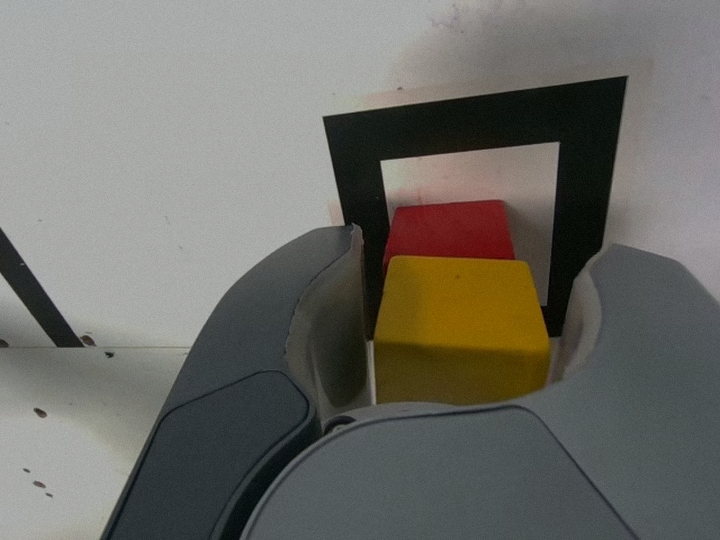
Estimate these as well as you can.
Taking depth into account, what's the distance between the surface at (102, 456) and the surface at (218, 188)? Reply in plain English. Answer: approx 26.1 cm
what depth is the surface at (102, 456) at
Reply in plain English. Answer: About 32.4 cm.
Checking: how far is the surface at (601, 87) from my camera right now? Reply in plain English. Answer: Its depth is about 13.5 cm.
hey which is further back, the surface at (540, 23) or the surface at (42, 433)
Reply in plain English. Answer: The surface at (42, 433) is further away.
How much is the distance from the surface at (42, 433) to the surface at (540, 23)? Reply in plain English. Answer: Estimated: 39.3 cm.
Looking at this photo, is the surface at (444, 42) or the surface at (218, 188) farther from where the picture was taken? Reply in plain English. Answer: That's the surface at (218, 188).
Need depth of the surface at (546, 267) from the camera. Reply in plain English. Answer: Its depth is about 17.4 cm.
